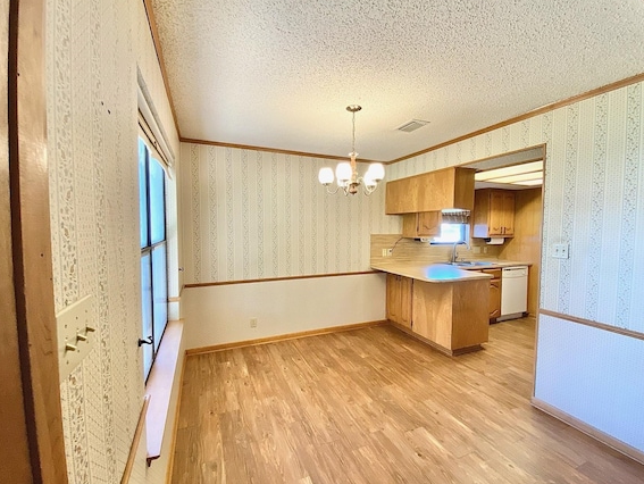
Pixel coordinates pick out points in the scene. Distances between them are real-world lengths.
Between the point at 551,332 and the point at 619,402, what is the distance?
524mm

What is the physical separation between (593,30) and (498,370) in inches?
109

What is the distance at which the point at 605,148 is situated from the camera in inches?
71.6

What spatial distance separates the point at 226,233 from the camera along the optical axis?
11.0 ft

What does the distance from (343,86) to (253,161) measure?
1.79m

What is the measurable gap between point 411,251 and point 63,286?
4.26m

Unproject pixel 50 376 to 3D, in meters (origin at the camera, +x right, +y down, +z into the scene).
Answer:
(-0.35, 0.17, 0.39)

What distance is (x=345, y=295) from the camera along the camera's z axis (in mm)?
3934

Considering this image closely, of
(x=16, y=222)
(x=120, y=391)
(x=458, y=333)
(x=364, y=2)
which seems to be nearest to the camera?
(x=16, y=222)

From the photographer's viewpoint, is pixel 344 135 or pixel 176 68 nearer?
pixel 176 68

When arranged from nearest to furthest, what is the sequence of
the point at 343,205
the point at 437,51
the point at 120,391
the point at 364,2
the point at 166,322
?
the point at 120,391 → the point at 364,2 → the point at 437,51 → the point at 166,322 → the point at 343,205

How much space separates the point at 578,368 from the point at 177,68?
336 cm

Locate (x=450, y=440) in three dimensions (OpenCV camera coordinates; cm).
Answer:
(86, 132, 187)

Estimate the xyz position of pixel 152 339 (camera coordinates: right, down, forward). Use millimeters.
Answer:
(-1032, 595, 1814)

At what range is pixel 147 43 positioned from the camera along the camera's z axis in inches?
49.7

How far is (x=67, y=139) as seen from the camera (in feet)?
1.73

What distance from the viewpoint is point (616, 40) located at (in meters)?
1.37

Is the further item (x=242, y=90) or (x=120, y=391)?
(x=242, y=90)

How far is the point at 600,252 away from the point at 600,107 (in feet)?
3.24

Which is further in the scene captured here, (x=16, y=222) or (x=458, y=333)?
(x=458, y=333)

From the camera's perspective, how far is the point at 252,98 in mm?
2114

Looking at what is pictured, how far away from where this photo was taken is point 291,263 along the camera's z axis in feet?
12.0

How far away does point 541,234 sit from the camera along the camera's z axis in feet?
7.28
